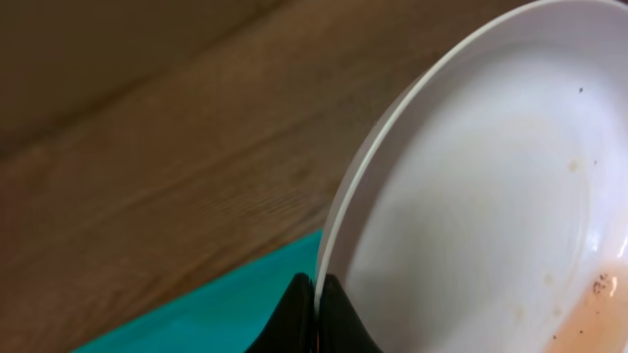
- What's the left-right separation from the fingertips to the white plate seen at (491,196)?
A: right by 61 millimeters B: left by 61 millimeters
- A
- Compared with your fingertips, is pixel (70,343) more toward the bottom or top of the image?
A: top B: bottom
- B
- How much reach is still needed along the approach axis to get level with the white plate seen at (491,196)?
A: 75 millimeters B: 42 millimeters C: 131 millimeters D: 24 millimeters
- D
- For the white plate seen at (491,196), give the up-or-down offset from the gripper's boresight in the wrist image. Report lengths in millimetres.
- Up by 19 millimeters.
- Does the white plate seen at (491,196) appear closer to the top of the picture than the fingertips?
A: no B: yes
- B
